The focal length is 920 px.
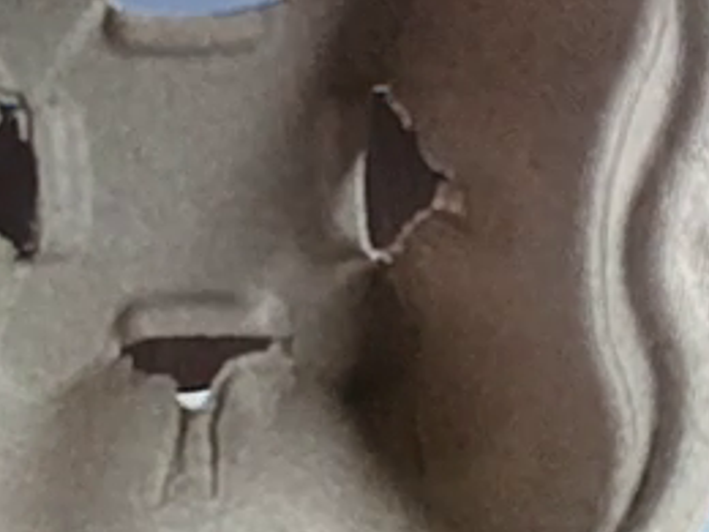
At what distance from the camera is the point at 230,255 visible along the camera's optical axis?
0.11 metres

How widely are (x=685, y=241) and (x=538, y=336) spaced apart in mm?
18

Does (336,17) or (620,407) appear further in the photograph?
(336,17)

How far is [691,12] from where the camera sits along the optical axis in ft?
0.23

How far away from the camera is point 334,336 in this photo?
0.371ft

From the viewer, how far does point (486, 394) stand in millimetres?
95

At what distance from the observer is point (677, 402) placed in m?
0.08

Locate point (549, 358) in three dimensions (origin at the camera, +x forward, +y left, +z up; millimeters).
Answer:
(85, -18, -9)

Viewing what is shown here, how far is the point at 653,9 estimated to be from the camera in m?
0.07

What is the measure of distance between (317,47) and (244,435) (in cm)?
4.5

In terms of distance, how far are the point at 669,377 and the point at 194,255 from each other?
0.06 meters

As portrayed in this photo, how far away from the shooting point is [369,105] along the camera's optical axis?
0.11 metres

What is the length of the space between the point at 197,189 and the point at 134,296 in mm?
15

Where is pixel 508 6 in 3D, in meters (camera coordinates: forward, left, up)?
(0.084, -0.015, 0.024)

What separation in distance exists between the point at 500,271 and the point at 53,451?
5.3 centimetres

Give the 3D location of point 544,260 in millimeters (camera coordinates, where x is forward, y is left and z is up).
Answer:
(84, -17, 0)

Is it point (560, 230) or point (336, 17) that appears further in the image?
point (336, 17)

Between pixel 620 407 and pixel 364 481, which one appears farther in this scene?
pixel 364 481

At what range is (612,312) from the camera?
77 mm

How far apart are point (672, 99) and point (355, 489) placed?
0.05m

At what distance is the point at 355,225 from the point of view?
11.4 cm
